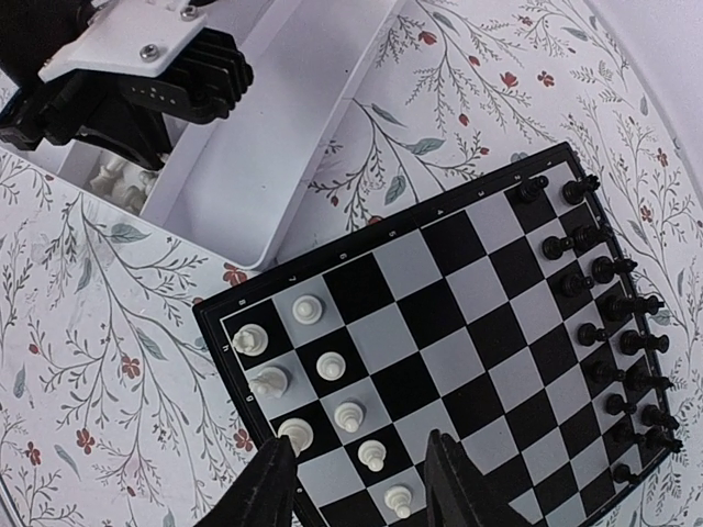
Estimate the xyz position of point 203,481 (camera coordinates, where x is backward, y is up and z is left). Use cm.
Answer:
(-20.1, -14.3, 9.7)

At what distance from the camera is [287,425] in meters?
0.189

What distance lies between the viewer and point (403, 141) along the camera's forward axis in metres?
0.245

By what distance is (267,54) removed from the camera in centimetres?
24.6

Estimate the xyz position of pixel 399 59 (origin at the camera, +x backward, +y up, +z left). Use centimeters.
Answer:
(-25.6, 15.3, -3.5)

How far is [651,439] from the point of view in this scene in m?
0.208

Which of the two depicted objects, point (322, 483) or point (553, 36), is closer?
point (322, 483)

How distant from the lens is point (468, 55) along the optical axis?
0.262 meters

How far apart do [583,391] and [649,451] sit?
105mm

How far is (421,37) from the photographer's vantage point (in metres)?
0.261

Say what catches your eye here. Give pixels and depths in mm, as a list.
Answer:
- black chessmen [620,304]: 213 mm

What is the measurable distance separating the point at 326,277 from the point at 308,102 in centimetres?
12.3

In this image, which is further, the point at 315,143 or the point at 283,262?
the point at 315,143

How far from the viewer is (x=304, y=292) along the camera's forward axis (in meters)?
0.209

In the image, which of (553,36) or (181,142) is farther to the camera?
(553,36)

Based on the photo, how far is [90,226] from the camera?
8.64 inches

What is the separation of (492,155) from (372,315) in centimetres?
14.4

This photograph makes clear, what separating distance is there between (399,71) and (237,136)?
0.127 meters
